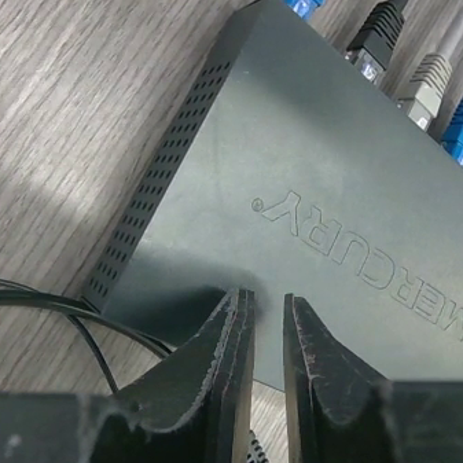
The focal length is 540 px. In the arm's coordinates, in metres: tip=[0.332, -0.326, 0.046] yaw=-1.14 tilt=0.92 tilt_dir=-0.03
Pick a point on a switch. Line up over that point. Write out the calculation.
Switch: at (346, 223)
Going straight down, the gripper lands at: (251, 300)
Gap right in the image ≈ 0.034 m
Gap up in the image ≈ 0.022 m
Image right, in the arm's axes = (cos(yaw), sin(yaw)) = (cos(-1.14), sin(-1.14)) = (0.418, -0.909)
Image up, in the arm's axes = (-sin(yaw), cos(yaw)) = (0.909, 0.418)
Move = gap right · image right + gap up · image up = 0.034 · (0.418, -0.909) + 0.022 · (0.909, 0.418) = (0.034, -0.022) m
Target = tip + move = (0.332, -0.326) + (0.034, -0.022) = (0.366, -0.348) m
Length of the move = √(0.034² + (-0.022)²) = 0.040 m
Already lined up (within 0.02 m)? 0.040 ≥ 0.02, so no
